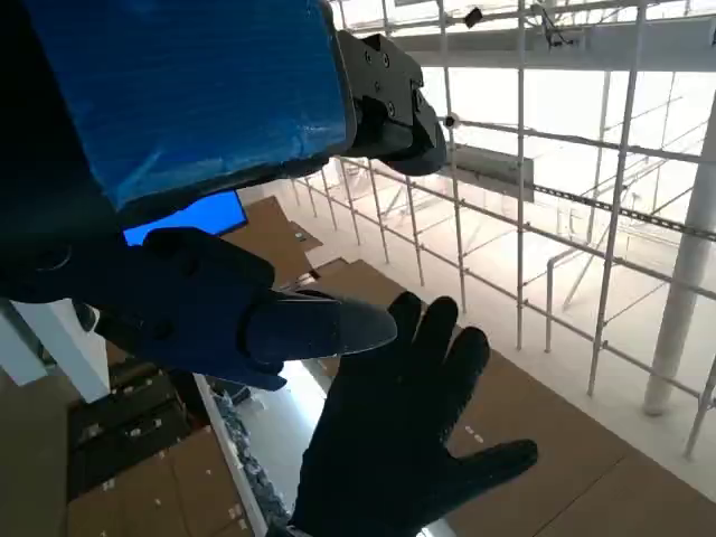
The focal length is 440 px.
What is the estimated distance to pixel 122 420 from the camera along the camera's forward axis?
2.501 m

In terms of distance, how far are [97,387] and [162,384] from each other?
6.465 ft

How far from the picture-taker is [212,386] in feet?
9.208

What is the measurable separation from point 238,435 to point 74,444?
2.886 feet

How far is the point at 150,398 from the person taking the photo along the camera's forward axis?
8.592 ft

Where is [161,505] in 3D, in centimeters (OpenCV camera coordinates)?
(-91.6, 109.9, 204.2)

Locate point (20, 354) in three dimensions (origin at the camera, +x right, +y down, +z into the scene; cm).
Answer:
(-66.1, 16.3, 85.5)

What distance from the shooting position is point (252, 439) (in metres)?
2.570

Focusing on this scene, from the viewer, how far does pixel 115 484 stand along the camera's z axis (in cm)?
214.1

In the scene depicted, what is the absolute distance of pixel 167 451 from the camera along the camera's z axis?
2.279m

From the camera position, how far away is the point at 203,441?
232.1cm

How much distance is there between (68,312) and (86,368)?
138 millimetres

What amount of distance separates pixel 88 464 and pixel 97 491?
0.207 meters

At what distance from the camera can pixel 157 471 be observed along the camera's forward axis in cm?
218.6

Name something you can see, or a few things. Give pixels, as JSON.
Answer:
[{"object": "glove", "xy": [408, 436]}]
